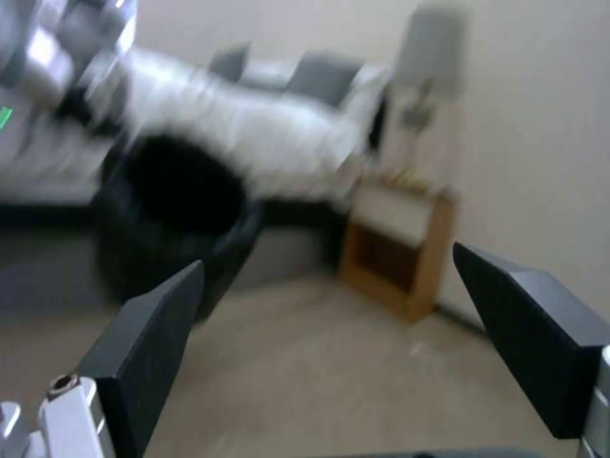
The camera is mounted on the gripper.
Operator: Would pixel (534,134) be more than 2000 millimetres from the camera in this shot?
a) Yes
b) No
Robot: b
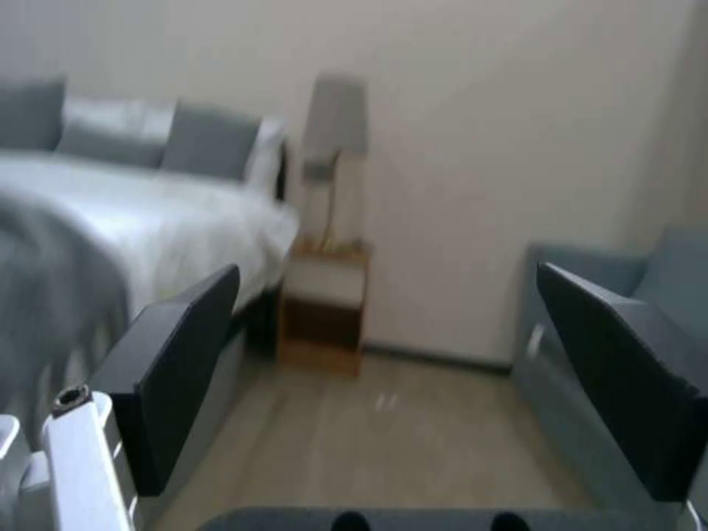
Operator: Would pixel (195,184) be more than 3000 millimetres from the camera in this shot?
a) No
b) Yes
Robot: a
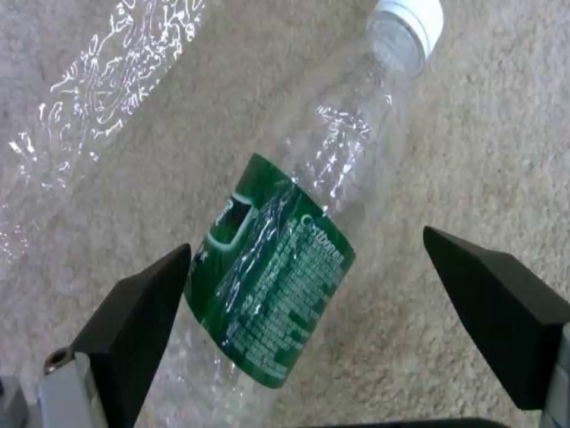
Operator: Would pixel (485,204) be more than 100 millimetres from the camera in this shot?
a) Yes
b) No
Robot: a
